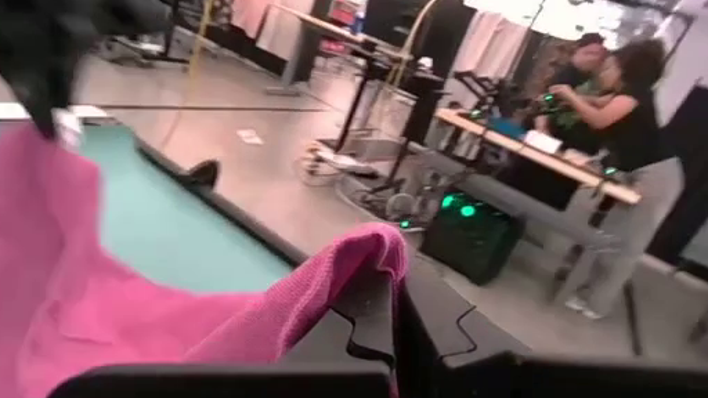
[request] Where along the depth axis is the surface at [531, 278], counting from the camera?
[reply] ~9.9 ft.
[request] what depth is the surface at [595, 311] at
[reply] ~9.1 ft.
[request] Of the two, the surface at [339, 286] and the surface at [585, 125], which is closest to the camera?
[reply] The surface at [339, 286].
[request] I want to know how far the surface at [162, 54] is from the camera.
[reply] ~14.9 ft.
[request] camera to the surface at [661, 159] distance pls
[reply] ~8.0 ft.
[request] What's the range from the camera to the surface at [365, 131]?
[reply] ~12.7 ft.
